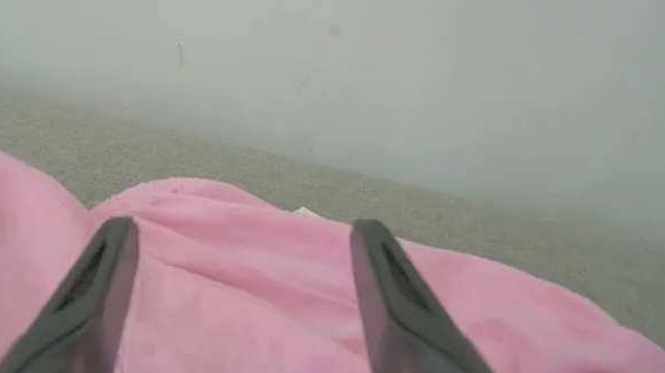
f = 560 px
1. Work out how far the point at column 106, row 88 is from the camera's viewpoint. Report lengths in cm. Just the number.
50.1
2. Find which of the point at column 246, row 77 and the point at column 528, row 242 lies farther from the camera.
point at column 246, row 77
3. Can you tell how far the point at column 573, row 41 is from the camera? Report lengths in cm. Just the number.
40.6
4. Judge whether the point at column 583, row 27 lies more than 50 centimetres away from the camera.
No.
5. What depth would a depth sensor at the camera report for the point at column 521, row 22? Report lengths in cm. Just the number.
40.3
